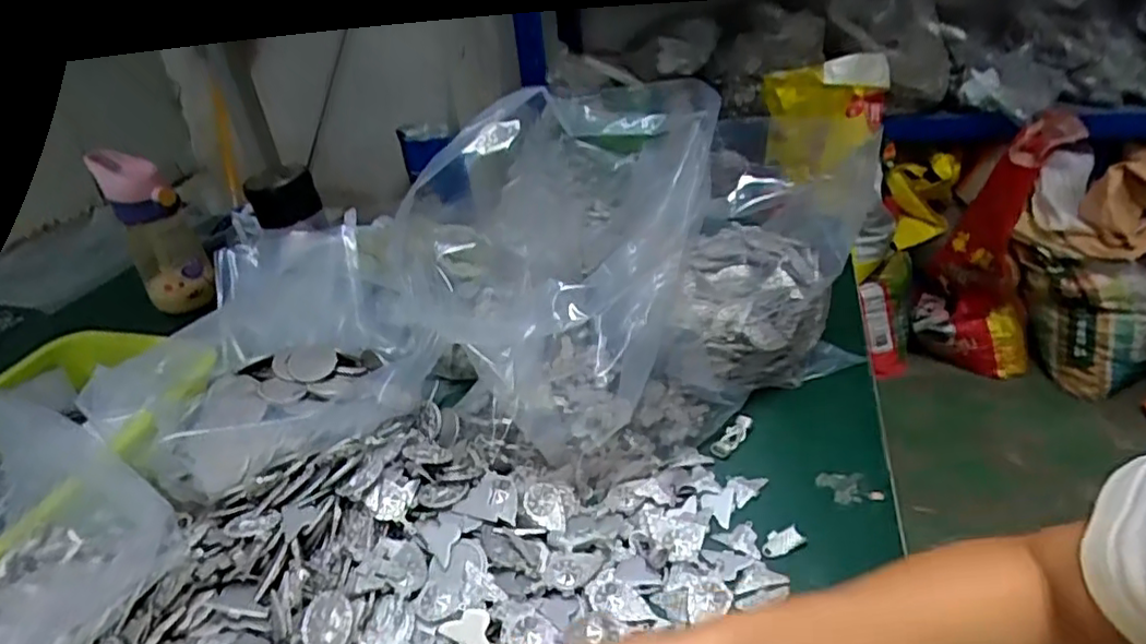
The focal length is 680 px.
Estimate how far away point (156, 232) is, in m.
0.769
